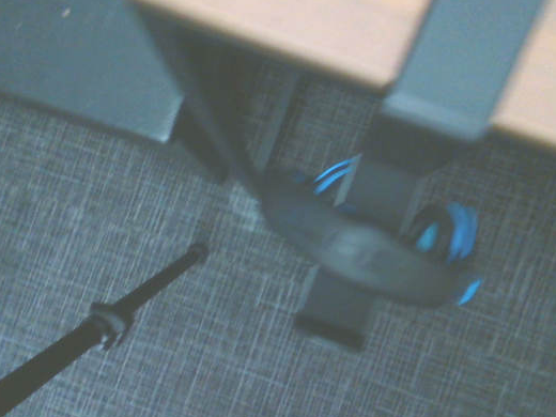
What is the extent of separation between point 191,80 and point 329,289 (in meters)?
0.129

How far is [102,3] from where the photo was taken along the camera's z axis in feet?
1.679

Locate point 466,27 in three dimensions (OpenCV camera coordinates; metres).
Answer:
(0.063, -0.060, 0.220)

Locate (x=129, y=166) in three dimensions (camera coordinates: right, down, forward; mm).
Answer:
(-225, -64, 987)

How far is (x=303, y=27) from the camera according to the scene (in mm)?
232

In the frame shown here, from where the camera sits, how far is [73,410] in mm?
976

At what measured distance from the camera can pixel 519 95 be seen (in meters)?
0.233

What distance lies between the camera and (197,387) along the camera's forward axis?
968mm

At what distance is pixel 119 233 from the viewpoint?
98.4cm

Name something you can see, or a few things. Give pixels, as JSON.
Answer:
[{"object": "dark headband", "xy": [356, 258]}, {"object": "blue-trimmed cups", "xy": [443, 238]}]

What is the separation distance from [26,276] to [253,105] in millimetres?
434

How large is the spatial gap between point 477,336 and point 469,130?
795mm

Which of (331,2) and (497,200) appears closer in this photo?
(331,2)

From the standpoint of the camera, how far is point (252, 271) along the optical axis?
0.972 meters

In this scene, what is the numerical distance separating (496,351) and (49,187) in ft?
2.329

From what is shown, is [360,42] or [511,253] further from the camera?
[511,253]

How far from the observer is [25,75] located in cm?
51.6
